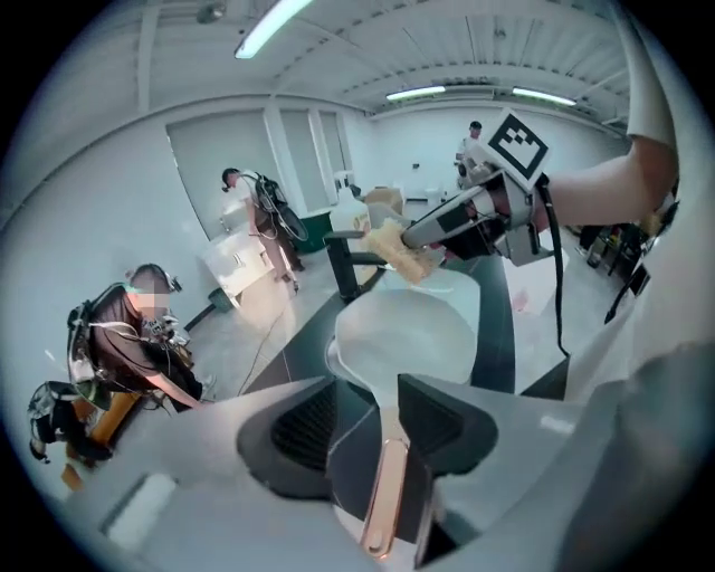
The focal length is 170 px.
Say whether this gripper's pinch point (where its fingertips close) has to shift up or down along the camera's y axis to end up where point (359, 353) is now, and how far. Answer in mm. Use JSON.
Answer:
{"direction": "down", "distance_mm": 81}

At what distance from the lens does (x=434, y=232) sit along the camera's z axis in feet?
0.567

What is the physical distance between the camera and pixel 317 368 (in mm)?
325

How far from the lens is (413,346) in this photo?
35.5cm

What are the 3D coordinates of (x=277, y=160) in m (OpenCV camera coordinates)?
(-1.382, -2.162, 2.204)

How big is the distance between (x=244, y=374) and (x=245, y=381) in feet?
0.235

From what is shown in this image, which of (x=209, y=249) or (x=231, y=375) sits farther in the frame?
(x=209, y=249)

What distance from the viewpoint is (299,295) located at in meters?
1.868

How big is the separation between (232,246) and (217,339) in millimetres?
1104

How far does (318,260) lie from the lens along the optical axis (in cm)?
246.9

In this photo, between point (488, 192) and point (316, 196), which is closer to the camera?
point (488, 192)

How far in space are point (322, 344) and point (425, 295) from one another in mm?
292

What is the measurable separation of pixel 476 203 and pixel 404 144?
4901 mm

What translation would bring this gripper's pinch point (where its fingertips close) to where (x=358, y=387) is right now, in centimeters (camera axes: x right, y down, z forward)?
(-1.4, 12.3, 17.3)

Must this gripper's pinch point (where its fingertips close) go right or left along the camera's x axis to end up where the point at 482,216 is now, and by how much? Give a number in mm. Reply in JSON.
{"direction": "right", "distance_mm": 115}

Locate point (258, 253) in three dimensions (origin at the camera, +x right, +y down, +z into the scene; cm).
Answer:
(-137.3, -50.5, 202.3)

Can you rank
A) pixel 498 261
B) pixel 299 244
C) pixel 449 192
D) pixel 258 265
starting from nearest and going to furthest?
pixel 498 261 → pixel 258 265 → pixel 299 244 → pixel 449 192

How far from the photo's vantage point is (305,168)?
2655mm

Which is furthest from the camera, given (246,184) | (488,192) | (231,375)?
(246,184)

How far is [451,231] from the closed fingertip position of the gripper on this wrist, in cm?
15.5

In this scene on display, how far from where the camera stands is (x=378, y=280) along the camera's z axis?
1.730ft

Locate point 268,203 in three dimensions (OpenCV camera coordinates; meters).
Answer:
(-1.016, -0.956, 1.594)

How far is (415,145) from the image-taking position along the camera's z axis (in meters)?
3.269

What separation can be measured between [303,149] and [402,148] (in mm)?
2533

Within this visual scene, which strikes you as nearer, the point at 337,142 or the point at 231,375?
the point at 231,375

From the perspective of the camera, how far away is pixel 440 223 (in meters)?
0.164

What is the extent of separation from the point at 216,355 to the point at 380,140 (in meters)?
5.465
